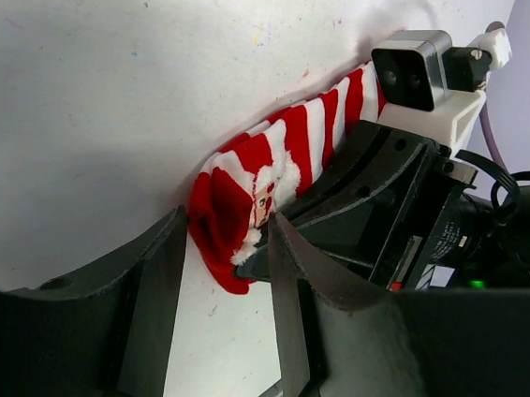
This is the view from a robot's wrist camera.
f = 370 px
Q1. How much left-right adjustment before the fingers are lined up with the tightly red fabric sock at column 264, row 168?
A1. Right by 0.017 m.

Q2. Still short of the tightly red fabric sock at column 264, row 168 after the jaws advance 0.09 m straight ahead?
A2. No.

